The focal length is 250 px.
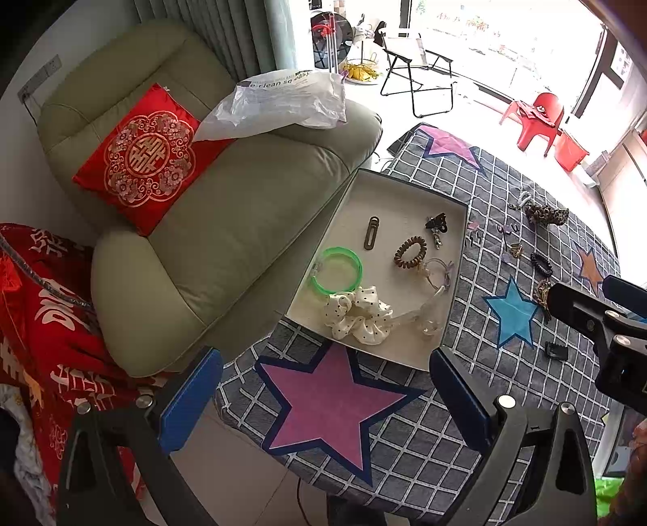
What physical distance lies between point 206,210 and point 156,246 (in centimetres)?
18.1

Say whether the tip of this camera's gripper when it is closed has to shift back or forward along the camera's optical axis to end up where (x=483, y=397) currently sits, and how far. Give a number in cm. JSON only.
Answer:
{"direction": "back", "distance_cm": 6.2}

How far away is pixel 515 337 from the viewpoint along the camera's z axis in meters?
0.320

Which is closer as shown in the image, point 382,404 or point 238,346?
point 382,404

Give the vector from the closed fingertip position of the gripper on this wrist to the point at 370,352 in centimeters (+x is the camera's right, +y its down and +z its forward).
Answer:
(6.0, 6.9, 19.7)

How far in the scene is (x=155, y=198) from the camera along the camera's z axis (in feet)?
1.878

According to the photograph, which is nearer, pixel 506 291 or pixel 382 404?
pixel 382 404

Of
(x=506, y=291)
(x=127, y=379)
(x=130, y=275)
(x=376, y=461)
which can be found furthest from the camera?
(x=127, y=379)

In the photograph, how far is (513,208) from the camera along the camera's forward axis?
1.372ft

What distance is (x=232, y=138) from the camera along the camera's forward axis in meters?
0.657

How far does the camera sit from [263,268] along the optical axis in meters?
0.581

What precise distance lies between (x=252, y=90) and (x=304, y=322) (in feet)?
2.498

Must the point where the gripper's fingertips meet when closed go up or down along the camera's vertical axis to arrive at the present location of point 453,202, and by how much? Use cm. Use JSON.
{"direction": "up", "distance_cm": 16.7}

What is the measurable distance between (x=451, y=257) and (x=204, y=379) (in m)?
0.392

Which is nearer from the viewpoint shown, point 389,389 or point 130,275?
point 389,389

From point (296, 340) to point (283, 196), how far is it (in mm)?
361

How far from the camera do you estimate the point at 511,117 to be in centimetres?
147.0

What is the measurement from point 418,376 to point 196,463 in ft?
3.041

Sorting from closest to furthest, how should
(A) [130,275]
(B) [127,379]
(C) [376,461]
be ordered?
(C) [376,461] → (A) [130,275] → (B) [127,379]

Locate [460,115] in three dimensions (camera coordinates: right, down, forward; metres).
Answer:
(1.066, -1.282, 1.465)

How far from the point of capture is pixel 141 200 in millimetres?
548

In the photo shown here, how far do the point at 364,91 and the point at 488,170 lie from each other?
167.8 cm

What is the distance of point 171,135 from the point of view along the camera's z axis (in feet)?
1.831

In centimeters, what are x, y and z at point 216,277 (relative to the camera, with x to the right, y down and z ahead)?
(-24.0, 0.3, 51.2)

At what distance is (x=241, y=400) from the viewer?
313 mm

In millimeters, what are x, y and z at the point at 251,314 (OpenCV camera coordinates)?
(-185, 93, 593)

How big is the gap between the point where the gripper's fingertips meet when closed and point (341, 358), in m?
0.218
